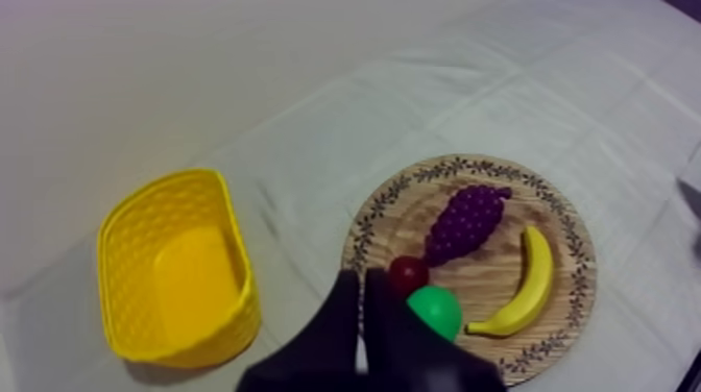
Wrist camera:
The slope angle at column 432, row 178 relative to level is 7°.
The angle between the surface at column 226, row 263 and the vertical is 87°.
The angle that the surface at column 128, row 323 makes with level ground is 80°.
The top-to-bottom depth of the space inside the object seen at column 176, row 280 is 10.8 cm.
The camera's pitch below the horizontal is 54°.
